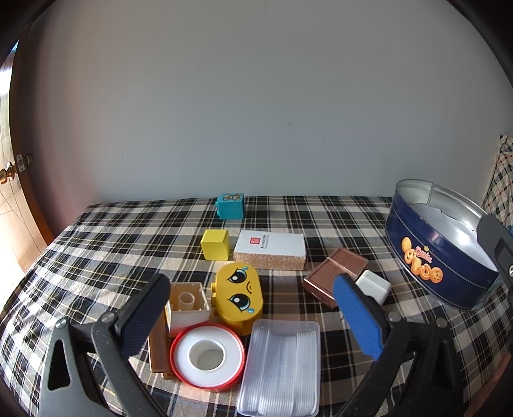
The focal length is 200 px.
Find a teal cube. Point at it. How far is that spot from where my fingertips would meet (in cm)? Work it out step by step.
Where the fingertips would meet: pixel (250, 270), depth ≈ 13.1 cm
Teal cube: pixel (228, 204), depth ≈ 29.4 cm
Ahead = object depth − fingertip depth = 29.4 − 13.1 = 16.3 cm
Right of the fingertips ≈ -3.4 cm
Down from the fingertips ≈ -5.6 cm
Total distance = √(ahead² + right² + down²) = √(16.3² + (-3.4)² + (-5.6)²) = 17.6 cm
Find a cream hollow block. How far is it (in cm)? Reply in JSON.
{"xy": [188, 307], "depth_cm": 13.0}
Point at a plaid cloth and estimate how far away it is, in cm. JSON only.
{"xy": [93, 267], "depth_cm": 21.1}
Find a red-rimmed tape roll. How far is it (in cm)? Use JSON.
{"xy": [207, 355], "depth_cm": 12.9}
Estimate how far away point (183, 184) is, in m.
0.38
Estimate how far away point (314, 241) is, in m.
0.25
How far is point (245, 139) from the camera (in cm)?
33.0
